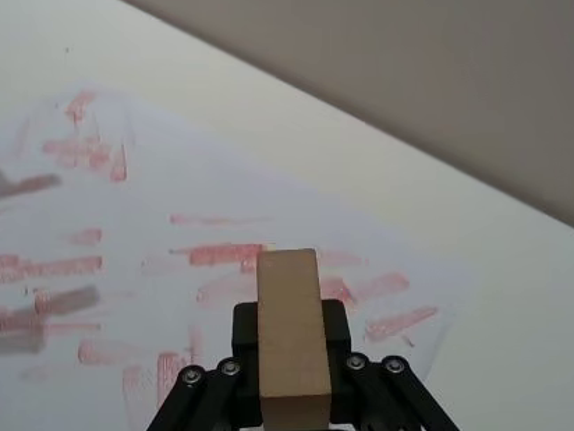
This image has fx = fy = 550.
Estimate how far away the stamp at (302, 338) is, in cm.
14.1
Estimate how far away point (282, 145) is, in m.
0.358
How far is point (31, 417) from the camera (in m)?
0.229
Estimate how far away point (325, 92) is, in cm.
43.0
